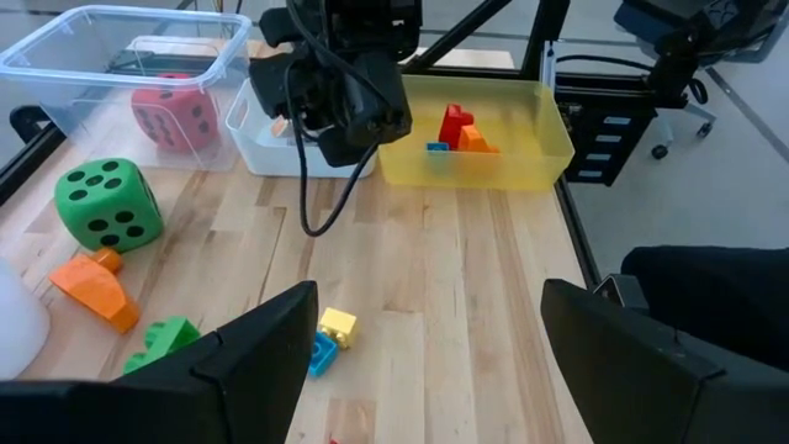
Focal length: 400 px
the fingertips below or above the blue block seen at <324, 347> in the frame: above
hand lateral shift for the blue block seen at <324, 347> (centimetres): 8.0 to the left
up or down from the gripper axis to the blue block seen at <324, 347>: down
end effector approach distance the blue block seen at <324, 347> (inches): 8.6
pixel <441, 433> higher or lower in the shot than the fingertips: lower
